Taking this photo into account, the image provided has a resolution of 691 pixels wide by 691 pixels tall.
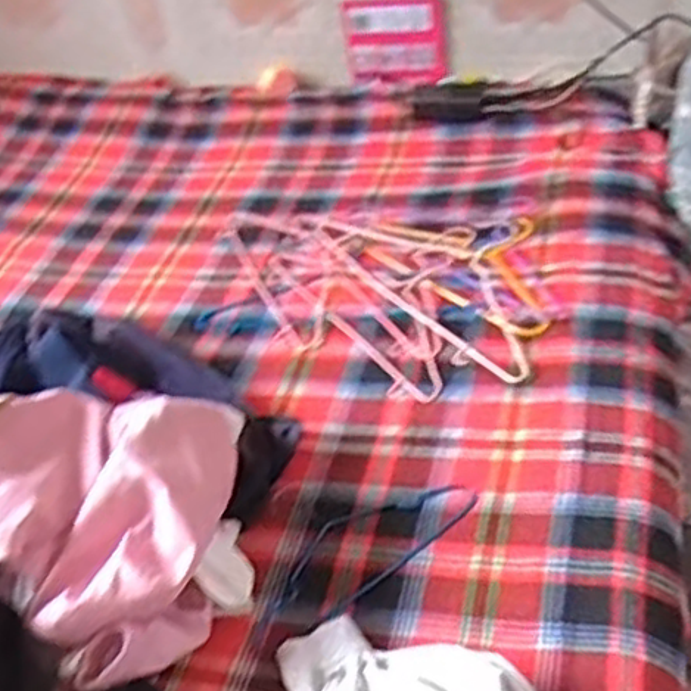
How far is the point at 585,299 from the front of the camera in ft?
3.875

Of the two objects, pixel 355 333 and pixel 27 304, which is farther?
pixel 27 304

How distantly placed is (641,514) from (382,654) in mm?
308

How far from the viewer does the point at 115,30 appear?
69.78 inches

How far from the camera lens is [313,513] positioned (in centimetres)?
97.9

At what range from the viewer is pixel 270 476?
1003 millimetres

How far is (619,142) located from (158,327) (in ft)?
2.500

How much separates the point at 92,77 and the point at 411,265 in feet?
2.909

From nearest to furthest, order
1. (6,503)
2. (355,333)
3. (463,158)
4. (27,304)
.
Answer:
(6,503), (355,333), (27,304), (463,158)

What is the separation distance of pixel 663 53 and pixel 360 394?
0.796 meters

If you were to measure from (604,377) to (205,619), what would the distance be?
529 millimetres

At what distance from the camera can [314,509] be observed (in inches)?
38.70

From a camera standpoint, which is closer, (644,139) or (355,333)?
(355,333)

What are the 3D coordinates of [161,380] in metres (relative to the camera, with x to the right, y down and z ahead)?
(-0.217, 0.043, 1.086)

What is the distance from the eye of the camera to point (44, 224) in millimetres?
1512

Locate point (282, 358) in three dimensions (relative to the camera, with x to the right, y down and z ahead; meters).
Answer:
(-0.081, 0.018, 1.181)

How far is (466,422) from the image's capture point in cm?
105.9

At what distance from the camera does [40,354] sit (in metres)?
1.109

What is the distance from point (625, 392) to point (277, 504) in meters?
0.415

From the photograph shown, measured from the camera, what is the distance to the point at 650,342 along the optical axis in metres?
1.099

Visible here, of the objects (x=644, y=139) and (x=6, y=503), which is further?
(x=644, y=139)

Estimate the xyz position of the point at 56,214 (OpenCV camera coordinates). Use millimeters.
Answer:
(-472, -212, 1533)

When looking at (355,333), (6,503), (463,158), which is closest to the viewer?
(6,503)
